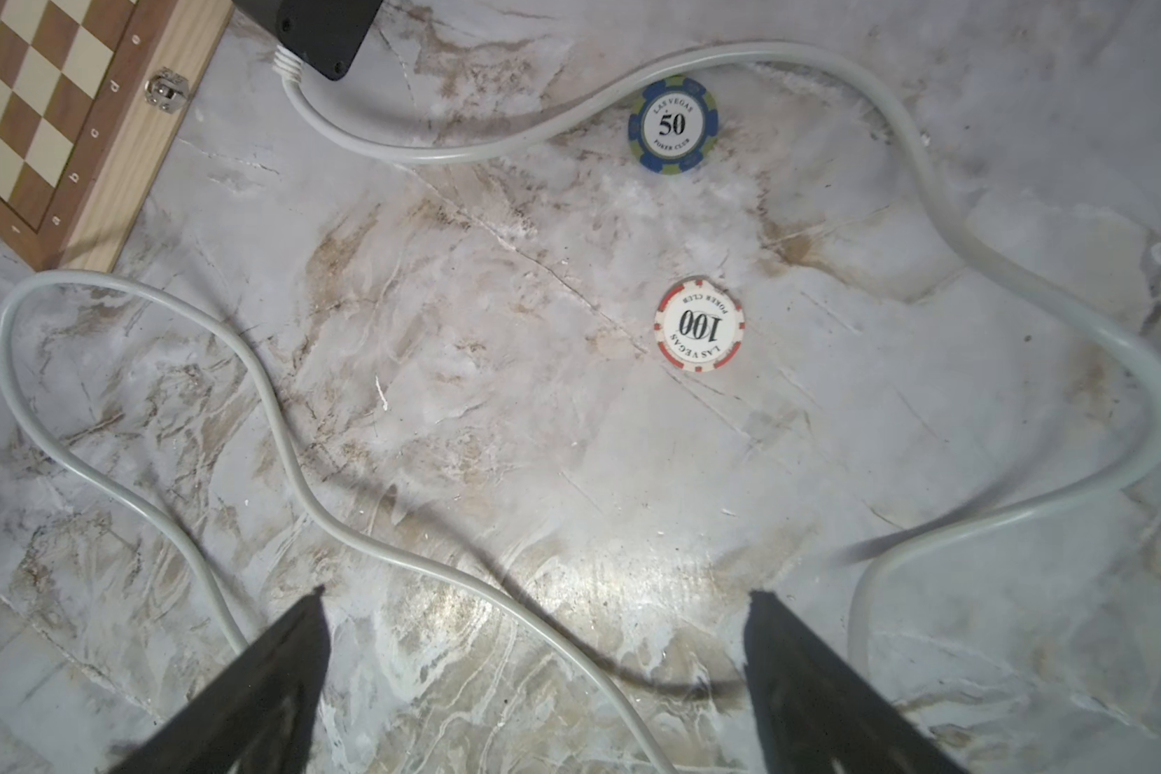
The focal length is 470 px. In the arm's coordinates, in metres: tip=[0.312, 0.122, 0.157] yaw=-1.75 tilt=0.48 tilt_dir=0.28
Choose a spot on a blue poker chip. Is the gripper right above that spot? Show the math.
Blue poker chip: at (672, 126)
Where the gripper would land: (605, 450)
Offset right in the picture: about 0.029 m
Offset up in the picture: about 0.142 m
Picture right, in the arm's axes = (cos(yaw), sin(yaw)) = (cos(-1.75), sin(-1.75)) = (-0.178, -0.984)
Picture up, in the arm's axes = (-sin(yaw), cos(yaw)) = (0.984, -0.178)
Move = offset right * picture right + offset up * picture up = 0.029 * (-0.178, -0.984) + 0.142 * (0.984, -0.178) = (0.135, -0.054) m
Target = tip + move = (0.312, 0.122) + (0.135, -0.054) = (0.447, 0.068) m
Length of the move = sqrt(0.135^2 + (-0.054)^2) = 0.145 m
Lined up (within 0.02 m)? 0.145 >= 0.02, so no
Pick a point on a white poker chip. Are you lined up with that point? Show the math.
White poker chip: at (699, 323)
Where the gripper would land: (605, 450)
Offset right in the picture: about 0.043 m
Offset up in the picture: about 0.059 m
Picture right, in the arm's axes = (cos(yaw), sin(yaw)) = (cos(-1.75), sin(-1.75)) = (-0.178, -0.984)
Picture up, in the arm's axes = (-sin(yaw), cos(yaw)) = (0.984, -0.178)
Move = offset right * picture right + offset up * picture up = 0.043 * (-0.178, -0.984) + 0.059 * (0.984, -0.178) = (0.050, -0.053) m
Target = tip + move = (0.312, 0.122) + (0.050, -0.053) = (0.362, 0.069) m
Length of the move = sqrt(0.050^2 + (-0.053)^2) = 0.073 m
Lined up (within 0.02 m)? 0.073 >= 0.02, so no
